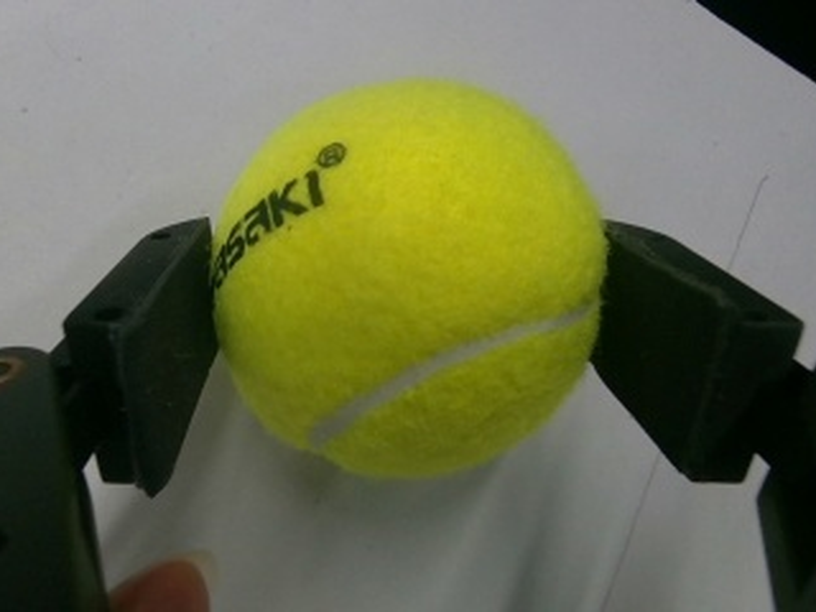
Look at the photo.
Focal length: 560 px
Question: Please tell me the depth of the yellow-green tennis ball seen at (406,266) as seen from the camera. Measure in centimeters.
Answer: 6.3 centimeters.

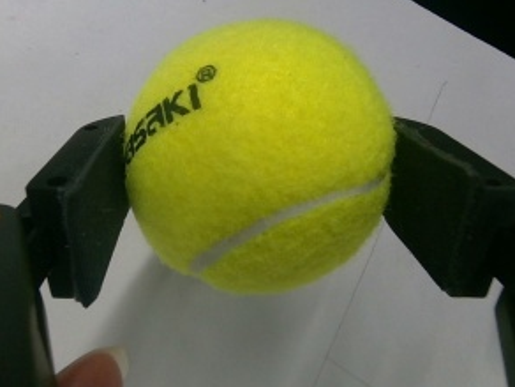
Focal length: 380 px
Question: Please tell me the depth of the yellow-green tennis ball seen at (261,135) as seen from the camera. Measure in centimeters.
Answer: 6.2 centimeters.

